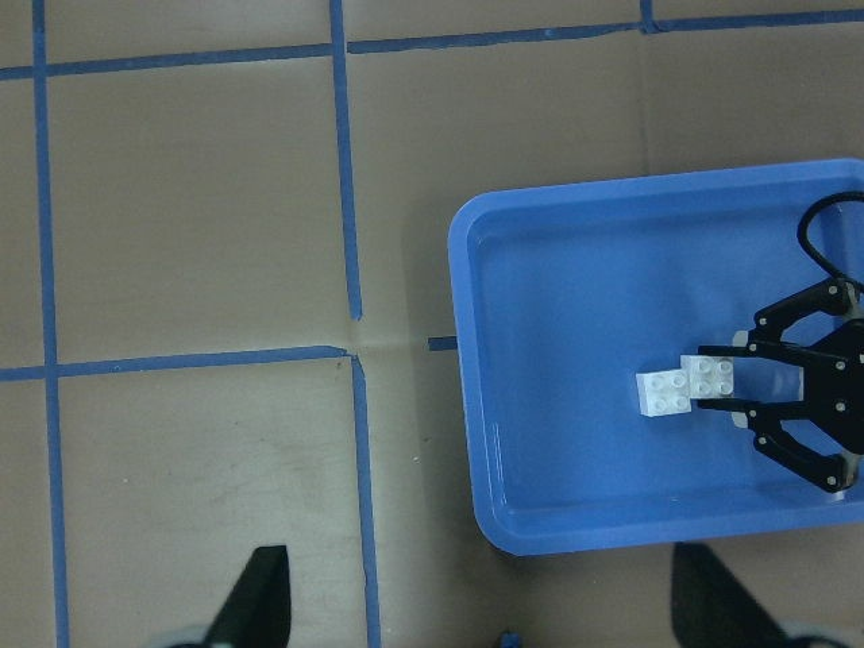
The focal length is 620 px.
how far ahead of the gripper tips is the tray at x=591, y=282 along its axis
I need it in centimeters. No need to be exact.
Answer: 34
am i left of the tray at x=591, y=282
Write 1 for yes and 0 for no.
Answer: 1
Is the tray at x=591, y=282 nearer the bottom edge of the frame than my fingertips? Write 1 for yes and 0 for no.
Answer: 0
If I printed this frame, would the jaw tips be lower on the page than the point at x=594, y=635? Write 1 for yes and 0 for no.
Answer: 0
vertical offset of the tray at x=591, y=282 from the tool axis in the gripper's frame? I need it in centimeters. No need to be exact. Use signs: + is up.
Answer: 6
